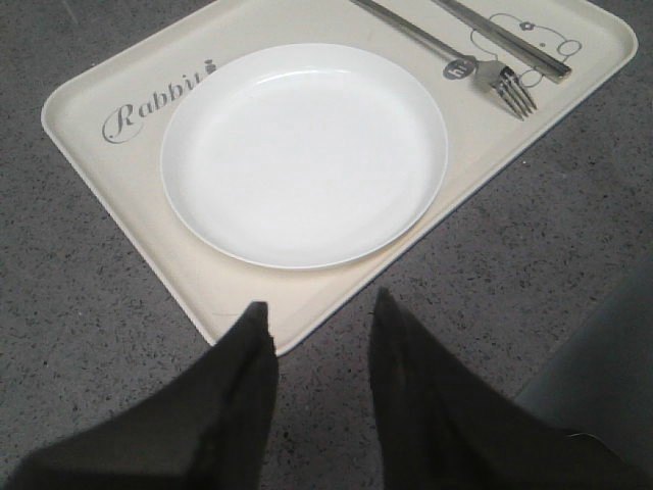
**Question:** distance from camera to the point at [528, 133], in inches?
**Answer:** Maybe 13.5 inches.

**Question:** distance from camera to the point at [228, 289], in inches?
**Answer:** Maybe 11.6 inches.

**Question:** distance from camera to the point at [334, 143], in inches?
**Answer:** Maybe 13.5 inches.

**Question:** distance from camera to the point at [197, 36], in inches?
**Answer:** Maybe 16.2 inches.

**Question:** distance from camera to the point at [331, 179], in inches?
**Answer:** Maybe 12.9 inches.

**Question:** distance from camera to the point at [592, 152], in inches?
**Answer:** Maybe 13.1 inches.

